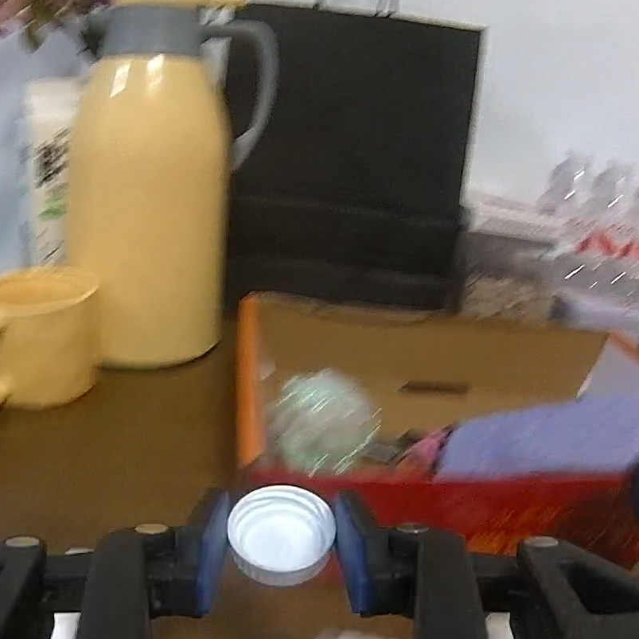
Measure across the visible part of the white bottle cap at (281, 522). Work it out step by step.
Real span ≈ 2.5 cm
Edge pixels: (281, 485), (281, 587)
Span in the image = 587 − 485 = 102 px
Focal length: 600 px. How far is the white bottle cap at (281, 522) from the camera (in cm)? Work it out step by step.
Depth = focal length × real span / span in the image = 600 × 2.5 / 102 = 14.7 cm
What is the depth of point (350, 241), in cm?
58.9
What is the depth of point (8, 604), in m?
0.073
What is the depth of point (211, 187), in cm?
46.2
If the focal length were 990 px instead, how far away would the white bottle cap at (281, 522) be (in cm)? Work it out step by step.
Depth = focal length × real span / span in the image = 990 × 2.5 / 102 = 24.3 cm
